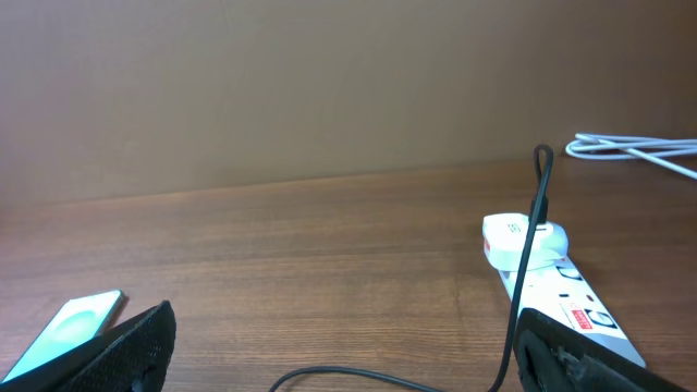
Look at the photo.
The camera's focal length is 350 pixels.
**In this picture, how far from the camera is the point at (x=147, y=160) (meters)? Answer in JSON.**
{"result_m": 0.660}

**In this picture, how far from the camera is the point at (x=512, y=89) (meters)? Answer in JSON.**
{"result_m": 0.555}

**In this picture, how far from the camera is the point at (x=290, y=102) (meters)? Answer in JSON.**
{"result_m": 0.590}

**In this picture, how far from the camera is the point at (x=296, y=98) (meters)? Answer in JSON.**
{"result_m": 0.586}

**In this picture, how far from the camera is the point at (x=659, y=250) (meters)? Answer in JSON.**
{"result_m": 0.358}

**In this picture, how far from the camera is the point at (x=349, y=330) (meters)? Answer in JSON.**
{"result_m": 0.324}

